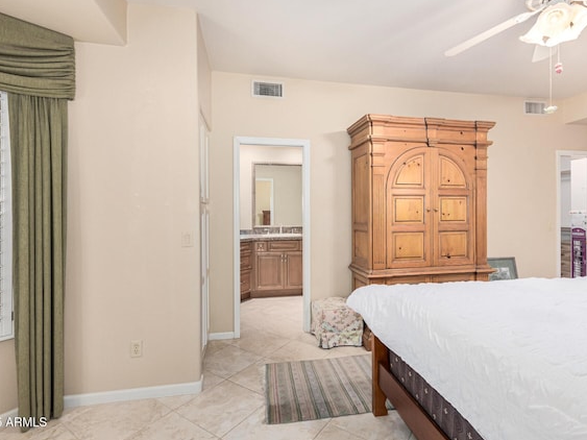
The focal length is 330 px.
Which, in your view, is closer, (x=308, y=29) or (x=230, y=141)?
(x=308, y=29)

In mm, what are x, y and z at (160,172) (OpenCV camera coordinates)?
(-966, -345, 2466)

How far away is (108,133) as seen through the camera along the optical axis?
2.40 m

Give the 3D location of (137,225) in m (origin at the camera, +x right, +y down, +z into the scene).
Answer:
(-1.12, 0.04, 2.45)

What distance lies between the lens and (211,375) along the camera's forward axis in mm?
2760

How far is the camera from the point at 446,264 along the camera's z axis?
11.1 ft

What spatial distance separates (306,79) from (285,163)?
2053 mm

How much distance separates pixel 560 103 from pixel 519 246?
78.0 inches

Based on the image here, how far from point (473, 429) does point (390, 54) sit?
3.00m

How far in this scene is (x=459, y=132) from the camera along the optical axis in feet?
11.1

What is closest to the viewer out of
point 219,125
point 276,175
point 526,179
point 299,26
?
point 299,26

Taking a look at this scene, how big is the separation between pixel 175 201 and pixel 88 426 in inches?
60.1

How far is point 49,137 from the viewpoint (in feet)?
7.37

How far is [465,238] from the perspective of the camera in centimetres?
345

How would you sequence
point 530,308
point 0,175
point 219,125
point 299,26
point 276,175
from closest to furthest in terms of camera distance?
point 530,308 → point 0,175 → point 299,26 → point 219,125 → point 276,175

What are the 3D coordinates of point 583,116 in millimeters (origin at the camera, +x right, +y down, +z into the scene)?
(3621, -1295, 4024)

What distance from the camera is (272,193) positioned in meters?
5.66

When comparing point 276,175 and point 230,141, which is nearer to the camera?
point 230,141

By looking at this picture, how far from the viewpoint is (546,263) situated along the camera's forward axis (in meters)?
4.23

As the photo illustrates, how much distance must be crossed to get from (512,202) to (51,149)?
189 inches

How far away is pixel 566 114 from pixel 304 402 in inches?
188

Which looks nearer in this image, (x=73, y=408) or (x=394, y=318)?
(x=394, y=318)

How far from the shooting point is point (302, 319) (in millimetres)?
4133
